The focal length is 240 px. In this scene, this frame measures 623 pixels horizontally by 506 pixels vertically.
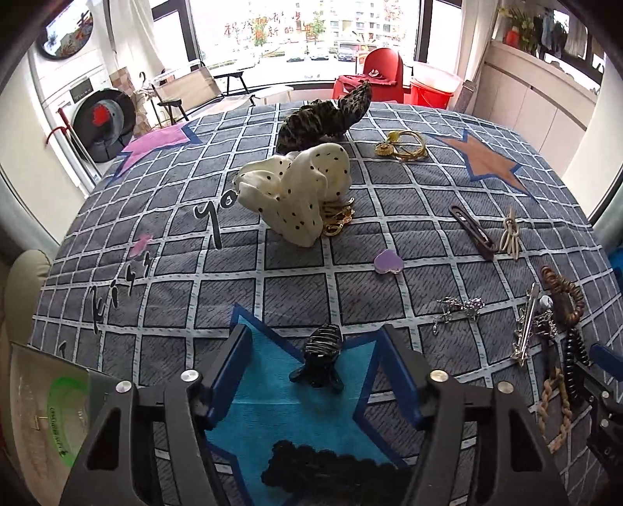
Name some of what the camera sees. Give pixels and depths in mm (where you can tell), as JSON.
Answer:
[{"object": "gold chain", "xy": [339, 222]}, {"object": "counter", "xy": [389, 241], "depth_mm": 157}, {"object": "blue star", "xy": [273, 397], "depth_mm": 109}]

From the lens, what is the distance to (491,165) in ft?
0.716

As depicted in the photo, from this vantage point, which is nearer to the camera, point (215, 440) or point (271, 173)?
point (215, 440)

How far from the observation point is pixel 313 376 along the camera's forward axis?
11.1 centimetres

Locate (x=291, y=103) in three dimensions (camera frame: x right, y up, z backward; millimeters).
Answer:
(-35, 257, -315)

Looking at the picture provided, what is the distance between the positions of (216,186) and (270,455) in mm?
213

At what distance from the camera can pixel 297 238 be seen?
150mm

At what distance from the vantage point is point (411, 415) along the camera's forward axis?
0.207 feet

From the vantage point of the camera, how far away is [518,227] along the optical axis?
163 mm

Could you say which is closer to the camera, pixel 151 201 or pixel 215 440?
pixel 215 440

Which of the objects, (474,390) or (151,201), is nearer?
(474,390)

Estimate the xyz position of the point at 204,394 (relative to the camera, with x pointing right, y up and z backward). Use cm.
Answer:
(-3.7, -4.3, -6.7)

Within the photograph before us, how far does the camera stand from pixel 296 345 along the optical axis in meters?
0.124

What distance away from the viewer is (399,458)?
0.087m

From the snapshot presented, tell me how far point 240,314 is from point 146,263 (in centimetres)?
9.7

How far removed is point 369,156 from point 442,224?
101 millimetres

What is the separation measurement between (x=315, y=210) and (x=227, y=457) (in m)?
0.152

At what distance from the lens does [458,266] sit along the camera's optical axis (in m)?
0.145
